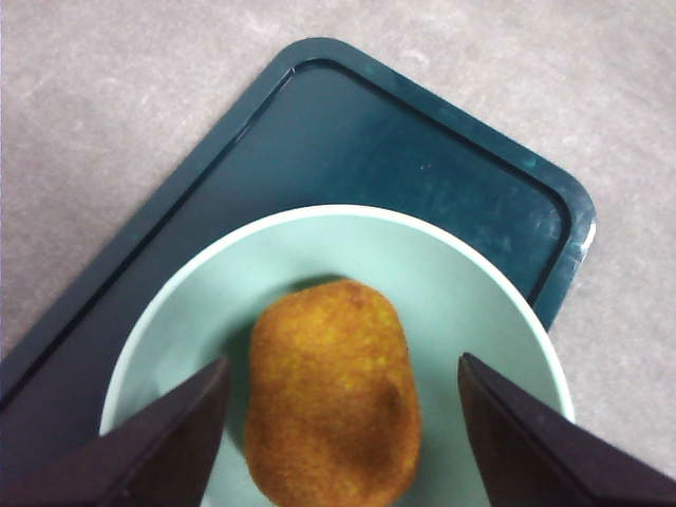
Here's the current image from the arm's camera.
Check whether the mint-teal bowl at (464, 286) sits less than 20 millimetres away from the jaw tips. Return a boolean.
false
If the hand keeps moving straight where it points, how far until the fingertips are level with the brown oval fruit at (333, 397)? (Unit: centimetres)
0.7
